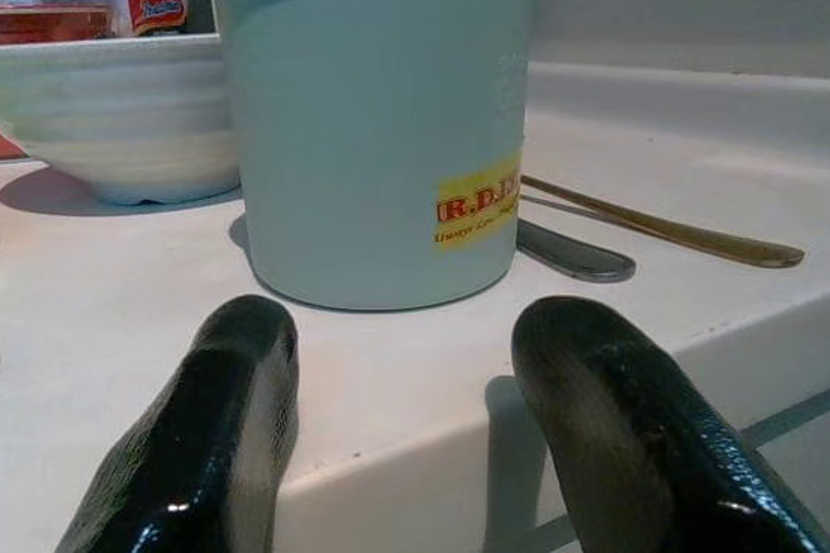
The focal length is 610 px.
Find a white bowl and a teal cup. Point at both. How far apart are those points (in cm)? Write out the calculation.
White bowl: pixel (128, 116), depth ≈ 22.3 cm
Teal cup: pixel (375, 57), depth ≈ 13.1 cm
Difference across the image ≈ 9.0 cm
Depth difference = 22.3 − 13.1 = 9.2 cm
Straight-line distance = √(difference across the image² + depth difference²) = √(9.0² + 9.2²) = 12.9 cm
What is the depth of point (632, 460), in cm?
6.8
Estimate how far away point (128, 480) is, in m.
0.063
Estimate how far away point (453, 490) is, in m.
0.117
